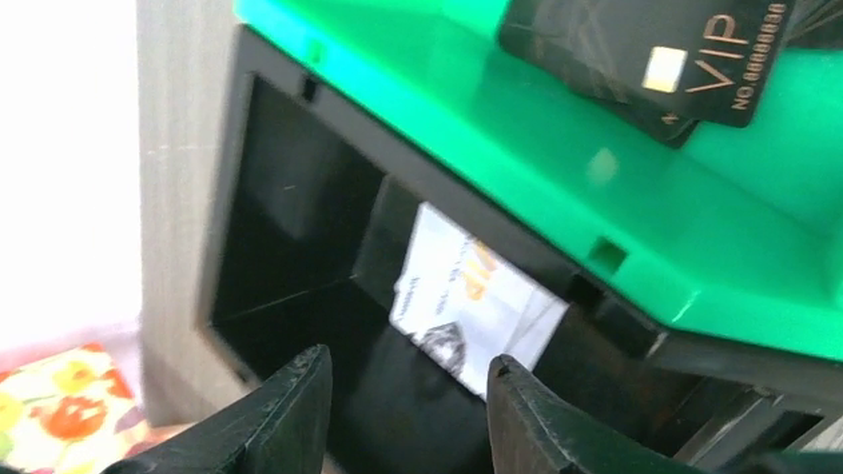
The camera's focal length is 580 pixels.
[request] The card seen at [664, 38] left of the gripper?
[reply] no
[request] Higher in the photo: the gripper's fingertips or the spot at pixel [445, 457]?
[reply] the gripper's fingertips
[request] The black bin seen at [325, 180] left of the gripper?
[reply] yes
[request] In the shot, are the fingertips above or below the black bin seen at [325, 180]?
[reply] below
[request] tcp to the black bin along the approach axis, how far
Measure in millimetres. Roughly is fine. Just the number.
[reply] 89
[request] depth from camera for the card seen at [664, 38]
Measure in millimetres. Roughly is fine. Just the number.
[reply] 155
